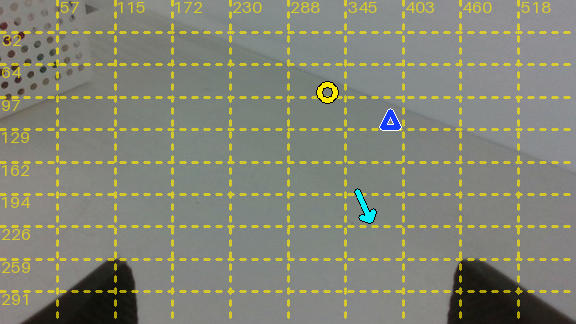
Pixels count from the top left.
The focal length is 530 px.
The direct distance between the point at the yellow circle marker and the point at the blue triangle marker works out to ninety-two millimetres.
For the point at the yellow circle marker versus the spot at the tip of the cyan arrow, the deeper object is the point at the yellow circle marker.
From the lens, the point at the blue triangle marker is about six hundred forty-one millimetres away.
